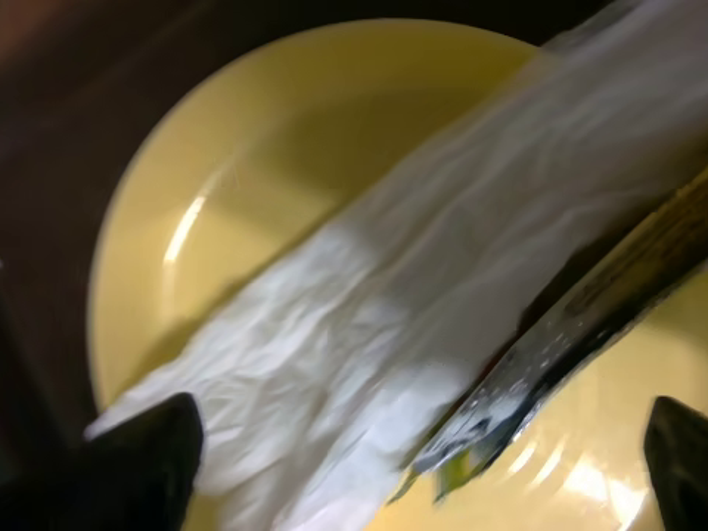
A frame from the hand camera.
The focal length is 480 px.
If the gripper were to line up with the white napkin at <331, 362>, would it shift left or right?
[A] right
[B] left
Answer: B
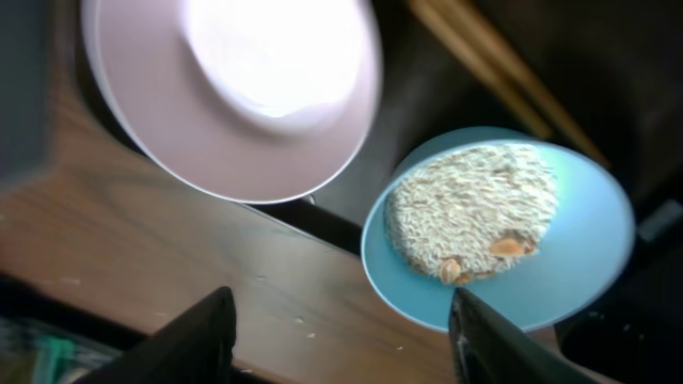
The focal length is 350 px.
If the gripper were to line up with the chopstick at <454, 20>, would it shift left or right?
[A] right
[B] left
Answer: A
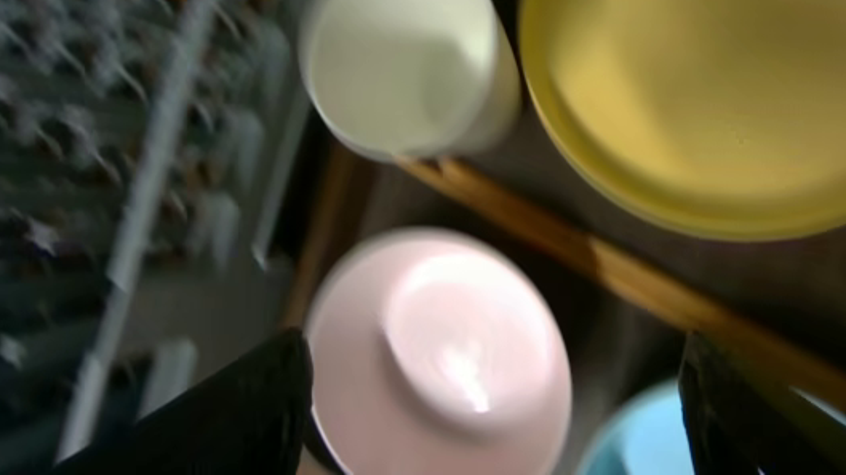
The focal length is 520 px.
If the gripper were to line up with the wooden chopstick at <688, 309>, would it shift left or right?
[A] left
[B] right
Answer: B
